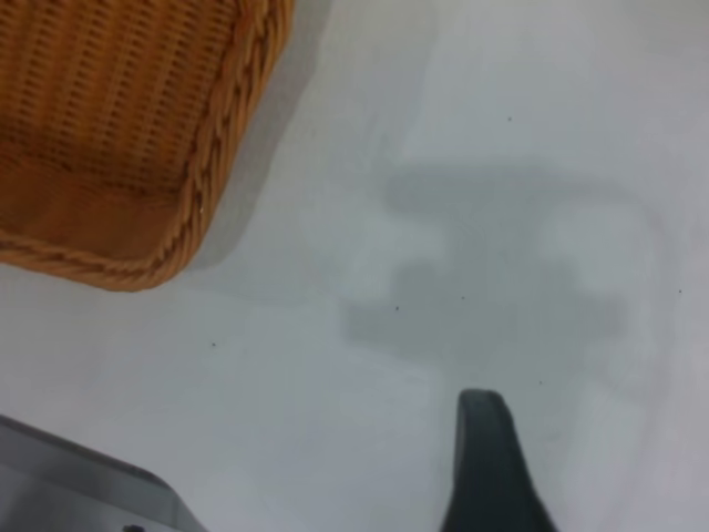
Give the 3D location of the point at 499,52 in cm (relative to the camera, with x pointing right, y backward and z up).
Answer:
(8.3, -37.3, 12.1)

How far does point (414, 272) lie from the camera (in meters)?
0.387

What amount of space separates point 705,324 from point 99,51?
0.367m

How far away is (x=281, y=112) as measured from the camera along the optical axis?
379mm

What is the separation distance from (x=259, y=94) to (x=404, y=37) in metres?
0.120

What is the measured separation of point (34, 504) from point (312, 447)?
0.171 m

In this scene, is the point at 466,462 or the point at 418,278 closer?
the point at 466,462

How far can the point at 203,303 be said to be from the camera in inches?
15.41

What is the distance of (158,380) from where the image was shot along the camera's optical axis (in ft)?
1.302

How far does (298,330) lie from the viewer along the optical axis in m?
0.392

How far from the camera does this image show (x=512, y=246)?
384 mm

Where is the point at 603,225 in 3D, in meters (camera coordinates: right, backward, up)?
(0.143, -0.382, 0.026)

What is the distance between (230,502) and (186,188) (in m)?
0.206

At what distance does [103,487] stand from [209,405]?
0.081 m

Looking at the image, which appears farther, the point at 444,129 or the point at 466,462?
the point at 444,129

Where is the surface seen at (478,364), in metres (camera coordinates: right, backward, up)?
(0.075, -0.392, -0.054)

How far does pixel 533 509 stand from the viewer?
87mm

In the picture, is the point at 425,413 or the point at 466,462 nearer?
the point at 466,462

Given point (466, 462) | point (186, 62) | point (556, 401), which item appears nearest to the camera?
point (466, 462)

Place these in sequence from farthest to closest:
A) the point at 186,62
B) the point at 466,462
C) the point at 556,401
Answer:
the point at 556,401 > the point at 186,62 > the point at 466,462

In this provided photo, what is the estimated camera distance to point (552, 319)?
0.388m

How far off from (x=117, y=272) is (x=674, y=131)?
302 millimetres

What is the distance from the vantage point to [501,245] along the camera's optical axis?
1.260 feet
